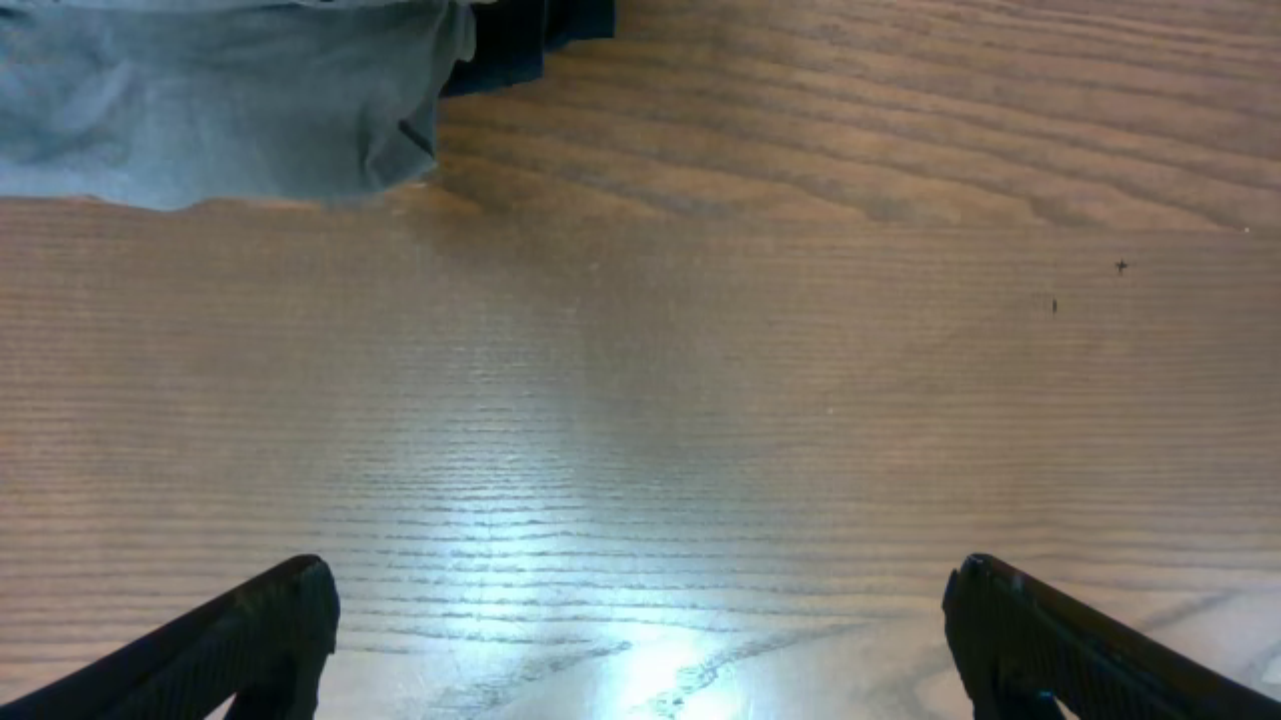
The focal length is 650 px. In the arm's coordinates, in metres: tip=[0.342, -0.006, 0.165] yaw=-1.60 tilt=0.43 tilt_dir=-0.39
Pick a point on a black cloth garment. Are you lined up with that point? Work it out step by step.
Black cloth garment: pixel (531, 39)
Where the gripper would land: (576, 418)
Gap right in the picture: about -0.018 m
Gap up in the picture: about 0.122 m
Picture right, in the arm's axes = (cos(yaw), sin(yaw)) = (cos(-1.60), sin(-1.60)) = (-0.029, -1.000)
Picture up, in the arm's axes = (-sin(yaw), cos(yaw)) = (1.000, -0.029)
Move = gap right * picture right + gap up * picture up = -0.018 * (-0.029, -1.000) + 0.122 * (1.000, -0.029) = (0.123, 0.014) m
New position = tip + move = (0.342, -0.006) + (0.123, 0.014) = (0.465, 0.008) m
Length of the move = sqrt(0.123^2 + 0.014^2) = 0.124 m
Lined up (within 0.02 m)? 0.124 >= 0.02, so no
